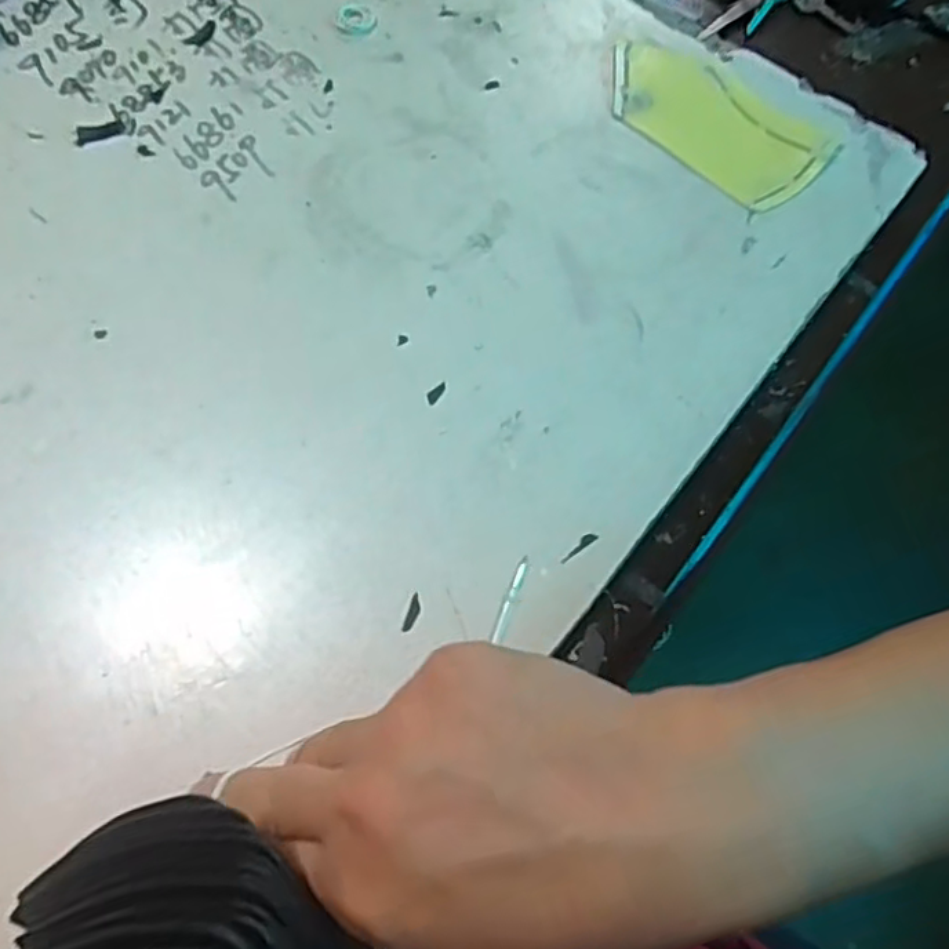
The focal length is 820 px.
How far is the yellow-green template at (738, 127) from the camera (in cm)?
44.8
